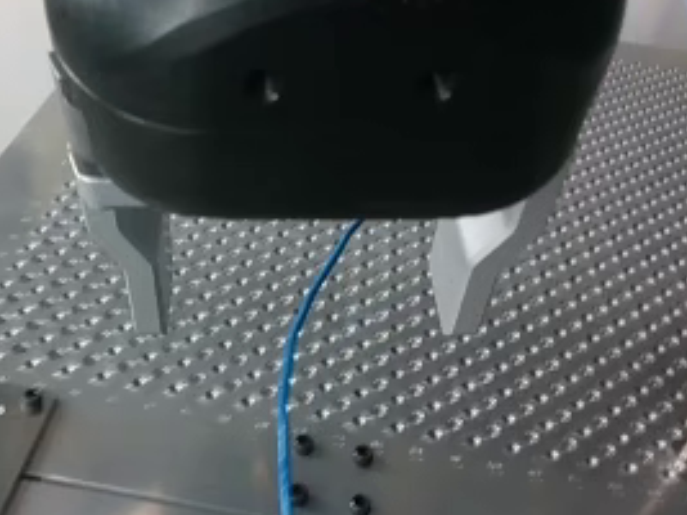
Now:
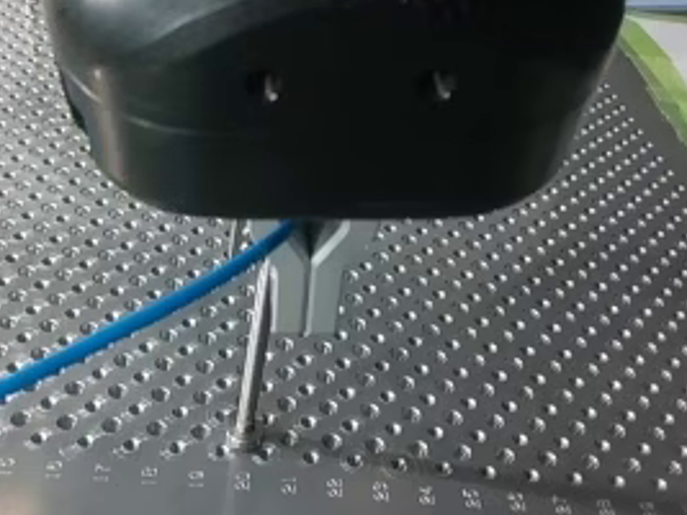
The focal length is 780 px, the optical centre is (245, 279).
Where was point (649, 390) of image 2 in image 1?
out of view
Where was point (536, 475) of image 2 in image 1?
out of view
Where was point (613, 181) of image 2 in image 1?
out of view
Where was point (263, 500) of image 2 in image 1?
out of view
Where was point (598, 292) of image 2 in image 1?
out of view
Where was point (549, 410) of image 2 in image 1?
out of view
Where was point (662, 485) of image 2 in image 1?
out of view
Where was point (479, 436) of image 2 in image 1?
out of view
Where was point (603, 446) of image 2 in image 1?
out of view
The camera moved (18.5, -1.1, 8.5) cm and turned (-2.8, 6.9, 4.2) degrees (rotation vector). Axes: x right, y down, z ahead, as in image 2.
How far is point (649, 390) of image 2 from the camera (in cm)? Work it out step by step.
In image 1: out of view, so can't triangulate
Depth by eye ≈ 40.6 cm
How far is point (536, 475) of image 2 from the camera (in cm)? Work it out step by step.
In image 1: out of view, so can't triangulate
Depth by eye ≈ 35.4 cm
